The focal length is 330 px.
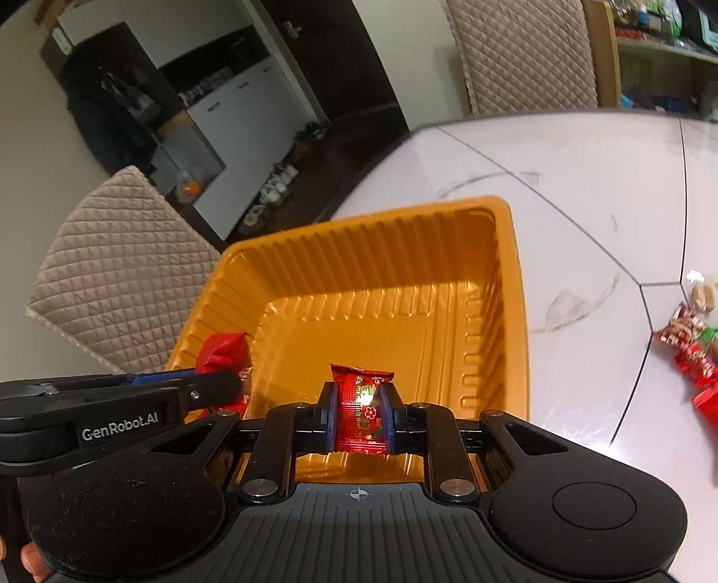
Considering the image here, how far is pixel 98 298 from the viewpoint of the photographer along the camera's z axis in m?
0.575

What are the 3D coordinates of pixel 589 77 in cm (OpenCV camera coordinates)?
(69.2, -70.1, 64.0)

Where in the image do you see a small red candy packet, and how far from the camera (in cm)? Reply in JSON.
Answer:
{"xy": [361, 403], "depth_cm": 13.5}

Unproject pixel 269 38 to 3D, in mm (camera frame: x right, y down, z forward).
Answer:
(-771, -2321, 2087)

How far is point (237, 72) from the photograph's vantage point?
2.028m

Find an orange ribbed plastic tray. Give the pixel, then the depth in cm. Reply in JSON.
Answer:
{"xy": [508, 279], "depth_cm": 17.8}

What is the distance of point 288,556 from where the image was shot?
40mm

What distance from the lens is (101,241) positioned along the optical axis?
0.579m

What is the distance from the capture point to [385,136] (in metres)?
2.164

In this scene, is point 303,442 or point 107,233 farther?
point 107,233

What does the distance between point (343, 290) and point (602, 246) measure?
244 millimetres

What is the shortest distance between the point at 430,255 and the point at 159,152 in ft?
7.225

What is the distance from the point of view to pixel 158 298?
2.309 feet

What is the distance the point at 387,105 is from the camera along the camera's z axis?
8.207ft

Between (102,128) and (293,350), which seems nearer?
(293,350)

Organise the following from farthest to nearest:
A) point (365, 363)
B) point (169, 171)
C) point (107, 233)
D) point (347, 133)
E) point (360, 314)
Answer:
1. point (347, 133)
2. point (169, 171)
3. point (107, 233)
4. point (360, 314)
5. point (365, 363)

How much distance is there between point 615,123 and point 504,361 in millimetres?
445

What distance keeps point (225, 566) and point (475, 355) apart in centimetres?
21.8

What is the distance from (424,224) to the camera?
24.4 cm
